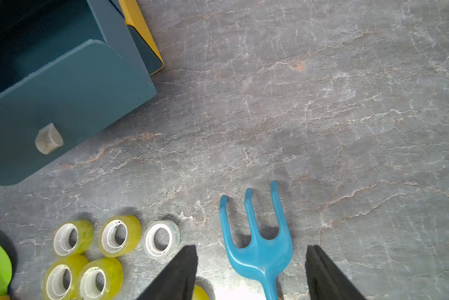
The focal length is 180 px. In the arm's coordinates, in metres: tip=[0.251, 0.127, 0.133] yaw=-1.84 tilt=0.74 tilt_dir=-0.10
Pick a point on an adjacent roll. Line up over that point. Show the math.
Adjacent roll: pixel (57, 294)
Spot straight below the gripper: (264, 230)
Error right in the image ≈ -0.252 m
Error up in the image ≈ -0.074 m
Image right, in the arm's axes = (cos(yaw), sin(yaw)) = (cos(-1.84), sin(-1.84)) = (-0.266, -0.964)
Image up, in the arm's axes = (-sin(yaw), cos(yaw)) = (0.964, -0.266)
Move = error right × image right + error up × image up = -0.252 × (-0.266, -0.964) + (-0.074) × (0.964, -0.266) = (-0.004, 0.263) m
Target = tip + move = (0.251, 0.127) + (-0.004, 0.263) = (0.247, 0.390) m
Length of the move = √((-0.004)² + 0.263²) = 0.263 m
Lined up already (within 0.02 m)? 0.263 ≥ 0.02, so no
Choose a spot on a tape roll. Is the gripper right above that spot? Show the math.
Tape roll: pixel (110, 249)
Spot straight below the gripper: (264, 230)
Error right in the image ≈ -0.189 m
Error up in the image ≈ -0.024 m
Image right, in the arm's axes = (cos(yaw), sin(yaw)) = (cos(-1.84), sin(-1.84)) = (-0.266, -0.964)
Image up, in the arm's axes = (-sin(yaw), cos(yaw)) = (0.964, -0.266)
Move = error right × image right + error up × image up = -0.189 × (-0.266, -0.964) + (-0.024) × (0.964, -0.266) = (0.027, 0.189) m
Target = tip + move = (0.251, 0.127) + (0.027, 0.189) = (0.278, 0.316) m
Length of the move = √(0.027² + 0.189²) = 0.191 m
Lined up (within 0.02 m)? 0.191 ≥ 0.02, so no
